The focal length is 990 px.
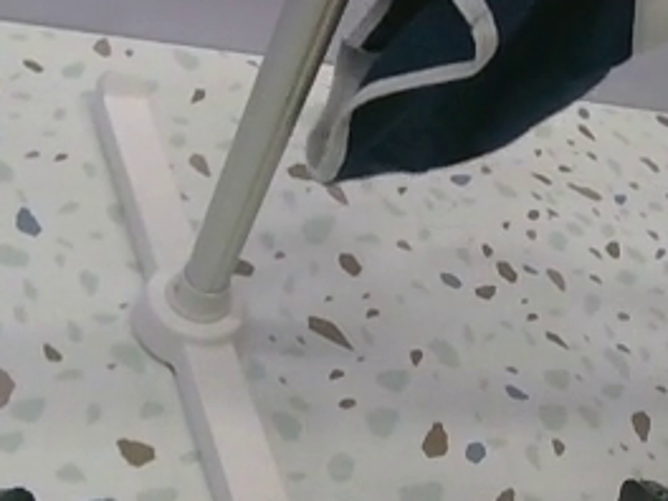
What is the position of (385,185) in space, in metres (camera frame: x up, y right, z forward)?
(0.044, 0.037, 0.701)

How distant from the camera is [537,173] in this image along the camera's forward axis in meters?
0.776

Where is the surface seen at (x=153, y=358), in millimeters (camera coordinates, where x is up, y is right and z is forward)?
(-59, -97, 535)

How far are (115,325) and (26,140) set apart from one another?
0.145 m

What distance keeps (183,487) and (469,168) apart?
1.193ft

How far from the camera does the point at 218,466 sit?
48.3cm

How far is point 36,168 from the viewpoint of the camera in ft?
1.970

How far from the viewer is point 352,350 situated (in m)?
0.587

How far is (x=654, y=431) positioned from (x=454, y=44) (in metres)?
0.358

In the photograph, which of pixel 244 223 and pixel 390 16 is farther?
pixel 244 223

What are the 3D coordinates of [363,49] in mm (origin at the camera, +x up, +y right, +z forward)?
(79, 12, 398)

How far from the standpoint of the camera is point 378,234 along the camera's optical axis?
66.6 cm

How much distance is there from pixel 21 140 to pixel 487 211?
322mm

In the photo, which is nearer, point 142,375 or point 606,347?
point 142,375

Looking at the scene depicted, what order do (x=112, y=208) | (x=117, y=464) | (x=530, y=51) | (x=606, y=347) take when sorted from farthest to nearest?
(x=606, y=347)
(x=112, y=208)
(x=117, y=464)
(x=530, y=51)

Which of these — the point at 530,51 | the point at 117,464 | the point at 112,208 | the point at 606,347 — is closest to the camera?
the point at 530,51

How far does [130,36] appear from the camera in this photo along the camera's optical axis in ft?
2.352

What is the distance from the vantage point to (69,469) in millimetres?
475

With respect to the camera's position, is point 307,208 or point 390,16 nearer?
point 390,16

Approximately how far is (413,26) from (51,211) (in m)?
0.285

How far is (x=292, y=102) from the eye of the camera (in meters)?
0.433

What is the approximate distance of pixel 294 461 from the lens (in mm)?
521

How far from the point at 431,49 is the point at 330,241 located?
27.4 centimetres
